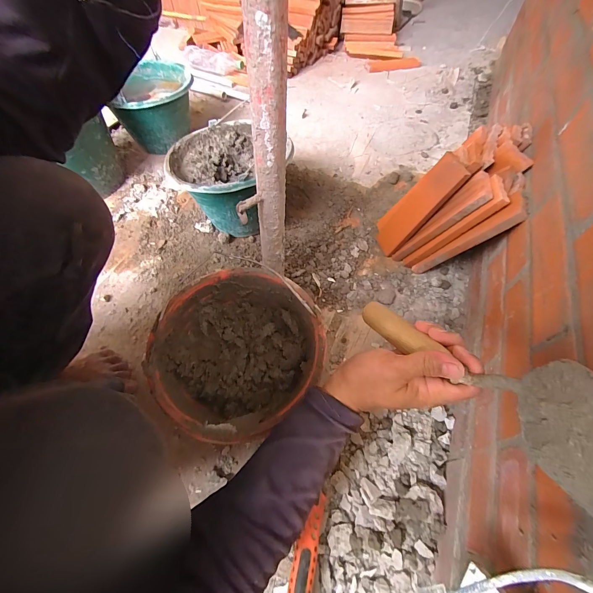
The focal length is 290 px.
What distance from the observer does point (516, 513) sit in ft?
0.94

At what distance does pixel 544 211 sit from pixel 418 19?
1831mm

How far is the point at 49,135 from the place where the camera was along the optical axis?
0.28 metres

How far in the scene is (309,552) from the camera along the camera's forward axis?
37.3cm

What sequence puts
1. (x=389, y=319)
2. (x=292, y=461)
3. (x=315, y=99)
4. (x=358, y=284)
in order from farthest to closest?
1. (x=315, y=99)
2. (x=358, y=284)
3. (x=389, y=319)
4. (x=292, y=461)

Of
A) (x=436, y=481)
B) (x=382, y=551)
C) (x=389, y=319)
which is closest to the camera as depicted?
(x=389, y=319)

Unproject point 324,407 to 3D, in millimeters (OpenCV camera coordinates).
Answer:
(26, 104, 276)

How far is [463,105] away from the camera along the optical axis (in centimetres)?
107.2

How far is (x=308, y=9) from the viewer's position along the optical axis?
1188 millimetres

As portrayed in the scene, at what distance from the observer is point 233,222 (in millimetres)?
675

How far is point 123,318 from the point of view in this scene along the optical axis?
61.7 cm

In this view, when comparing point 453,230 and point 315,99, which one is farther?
point 315,99

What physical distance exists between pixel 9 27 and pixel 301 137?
0.86m

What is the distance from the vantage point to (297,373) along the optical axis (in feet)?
1.46

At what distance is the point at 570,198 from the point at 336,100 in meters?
1.01

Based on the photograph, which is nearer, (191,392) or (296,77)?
(191,392)

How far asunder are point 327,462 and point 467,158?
577mm

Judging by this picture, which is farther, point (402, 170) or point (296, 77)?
point (296, 77)

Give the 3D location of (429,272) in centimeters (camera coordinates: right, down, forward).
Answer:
(30.3, -5.5, 66.7)

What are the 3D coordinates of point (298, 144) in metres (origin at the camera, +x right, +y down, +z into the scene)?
(0.006, -0.496, 0.959)

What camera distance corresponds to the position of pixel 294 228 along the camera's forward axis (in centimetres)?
74.7

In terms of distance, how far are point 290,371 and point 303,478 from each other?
7.31 inches

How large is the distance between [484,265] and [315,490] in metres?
0.55
